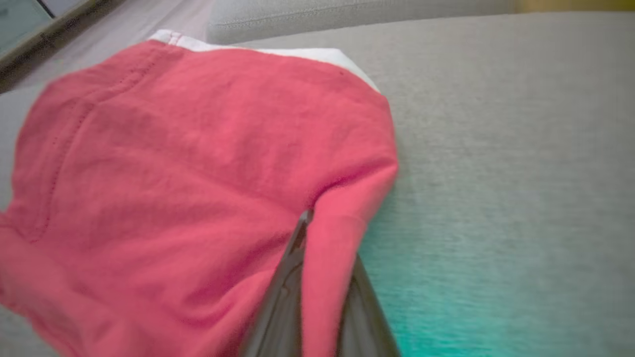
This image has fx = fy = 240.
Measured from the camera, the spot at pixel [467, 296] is 8.9 cm away.
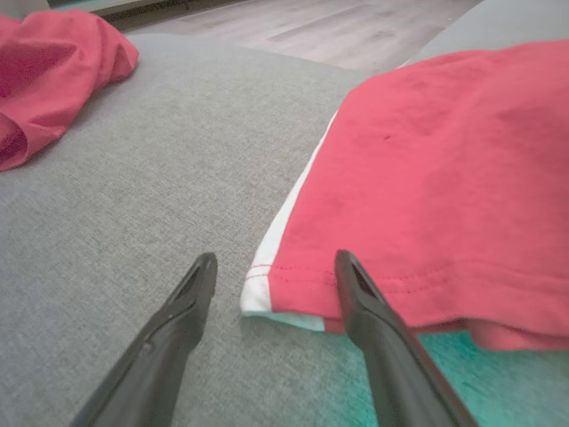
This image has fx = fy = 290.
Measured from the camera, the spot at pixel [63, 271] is 11.8 cm away.
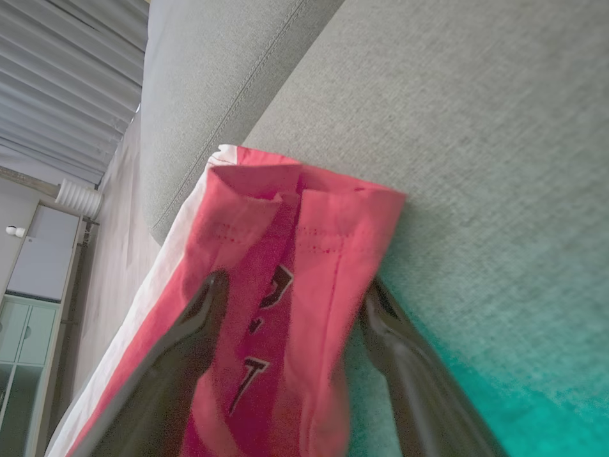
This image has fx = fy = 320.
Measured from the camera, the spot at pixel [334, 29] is 20.9 cm away.
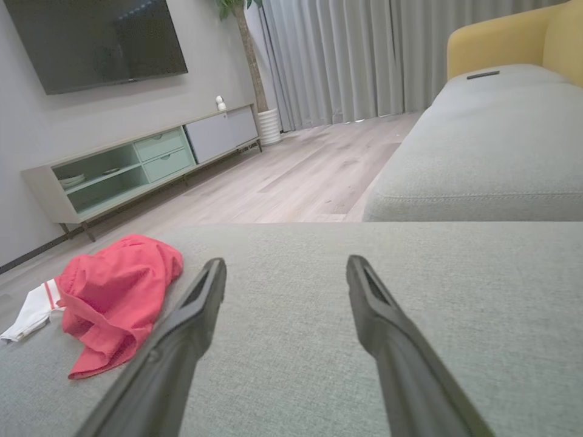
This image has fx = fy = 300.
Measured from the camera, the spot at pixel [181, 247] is 47.9 cm away.
